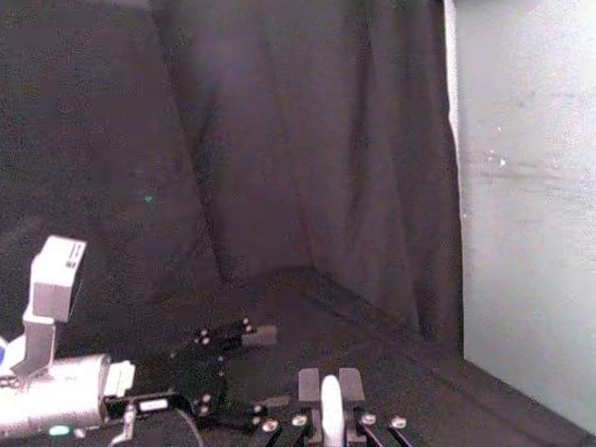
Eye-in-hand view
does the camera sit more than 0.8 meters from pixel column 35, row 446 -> no
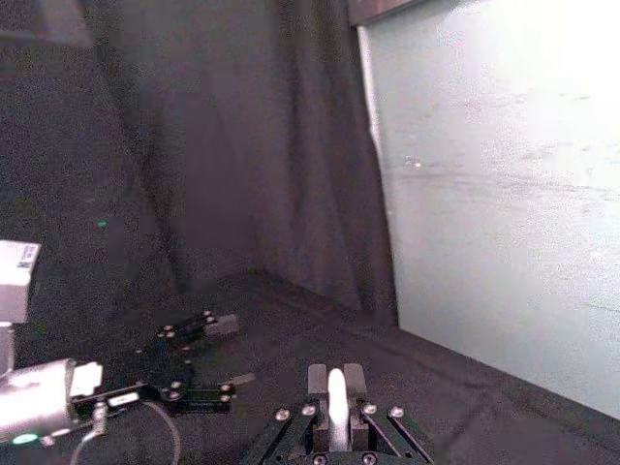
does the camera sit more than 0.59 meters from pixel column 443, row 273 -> yes
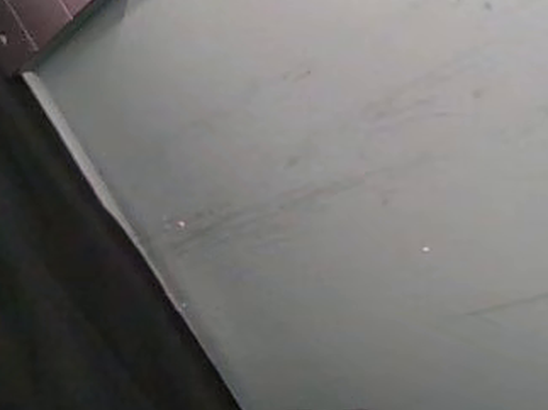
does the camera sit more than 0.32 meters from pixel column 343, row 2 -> yes
